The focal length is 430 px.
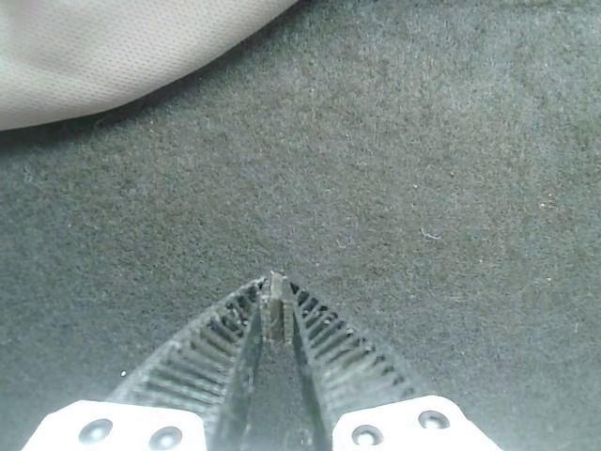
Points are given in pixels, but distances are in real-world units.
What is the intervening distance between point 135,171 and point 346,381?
0.336ft

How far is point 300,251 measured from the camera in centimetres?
14.4

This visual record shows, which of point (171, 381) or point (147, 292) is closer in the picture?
point (171, 381)

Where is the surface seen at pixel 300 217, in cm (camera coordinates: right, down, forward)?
(0.2, -0.1, 14.6)

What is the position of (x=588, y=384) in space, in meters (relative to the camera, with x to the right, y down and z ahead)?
(0.095, 0.054, 0.139)

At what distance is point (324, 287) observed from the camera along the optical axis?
0.468 ft

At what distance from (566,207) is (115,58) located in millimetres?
162

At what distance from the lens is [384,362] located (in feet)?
0.304

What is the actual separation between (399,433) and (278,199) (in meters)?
0.089

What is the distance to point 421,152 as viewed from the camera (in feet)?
0.492

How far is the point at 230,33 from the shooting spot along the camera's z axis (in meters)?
0.151

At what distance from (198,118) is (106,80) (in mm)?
33

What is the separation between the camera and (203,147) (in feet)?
0.491

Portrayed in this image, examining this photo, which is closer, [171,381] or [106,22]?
[171,381]

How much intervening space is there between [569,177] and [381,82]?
0.073 metres

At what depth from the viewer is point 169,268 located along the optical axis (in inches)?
5.64

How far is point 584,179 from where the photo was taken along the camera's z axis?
0.490 feet

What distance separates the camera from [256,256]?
0.144 meters

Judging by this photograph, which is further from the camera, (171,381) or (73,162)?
(73,162)

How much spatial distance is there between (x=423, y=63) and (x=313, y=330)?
106 millimetres

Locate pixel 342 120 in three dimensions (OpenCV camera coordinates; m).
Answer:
(0.016, -0.035, 0.151)
